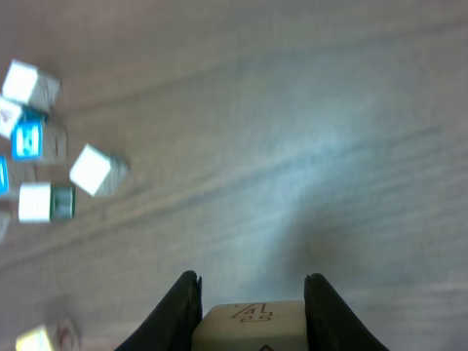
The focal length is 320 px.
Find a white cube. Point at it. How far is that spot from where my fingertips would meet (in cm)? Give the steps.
Where the fingertips would meet: pixel (262, 290), depth: about 9.5 cm
White cube: pixel (30, 87), depth: about 28.8 cm
Ahead = object depth - fingertip depth = 28.8 - 9.5 = 19.3 cm
Right of the fingertips: about -21.4 cm
Down from the fingertips: about -11.5 cm
Straight-line distance = sqrt(ahead^2 + right^2 + down^2) = sqrt(19.3^2 + (-21.4)^2 + (-11.5)^2) = 31.0 cm
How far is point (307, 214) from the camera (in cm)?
26.8
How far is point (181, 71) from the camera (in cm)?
30.0
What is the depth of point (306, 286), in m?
0.088
